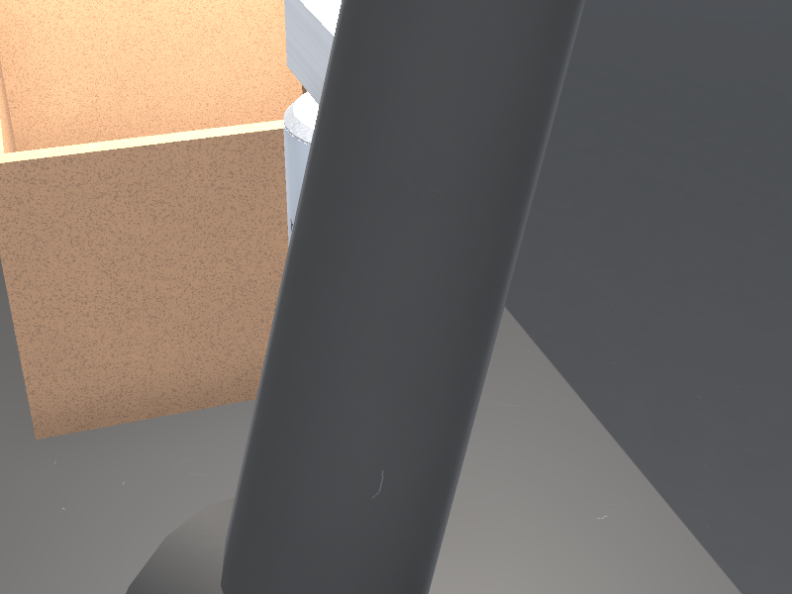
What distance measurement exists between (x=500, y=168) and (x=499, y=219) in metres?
0.01

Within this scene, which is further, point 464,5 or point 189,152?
point 189,152

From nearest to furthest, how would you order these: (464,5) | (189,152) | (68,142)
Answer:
(464,5)
(189,152)
(68,142)

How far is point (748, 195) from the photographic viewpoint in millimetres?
2977

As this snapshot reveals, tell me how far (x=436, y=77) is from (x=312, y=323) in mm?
65

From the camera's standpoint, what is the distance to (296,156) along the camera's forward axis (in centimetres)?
47.0

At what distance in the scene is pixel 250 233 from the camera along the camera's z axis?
63.8 centimetres

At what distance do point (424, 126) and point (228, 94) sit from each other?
2.464 feet

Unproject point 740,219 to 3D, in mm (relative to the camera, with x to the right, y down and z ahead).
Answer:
(836, -189, 2870)

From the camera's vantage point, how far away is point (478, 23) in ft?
0.84

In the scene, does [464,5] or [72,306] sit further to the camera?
[72,306]

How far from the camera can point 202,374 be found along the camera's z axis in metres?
0.68

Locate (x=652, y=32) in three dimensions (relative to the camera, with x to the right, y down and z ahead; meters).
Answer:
(0.867, -0.894, 3.988)

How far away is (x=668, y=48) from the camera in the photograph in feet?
12.67

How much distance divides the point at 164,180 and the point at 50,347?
0.11 meters

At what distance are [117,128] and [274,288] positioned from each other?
0.38m

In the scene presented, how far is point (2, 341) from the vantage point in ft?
2.44

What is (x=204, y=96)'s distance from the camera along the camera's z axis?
983mm

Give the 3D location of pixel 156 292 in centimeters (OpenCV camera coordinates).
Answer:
(-12.9, -0.2, 63.8)

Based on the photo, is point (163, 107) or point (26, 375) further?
point (163, 107)

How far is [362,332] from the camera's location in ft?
0.91

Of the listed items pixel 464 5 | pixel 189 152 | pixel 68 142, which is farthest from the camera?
pixel 68 142

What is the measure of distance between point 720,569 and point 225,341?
29.2cm
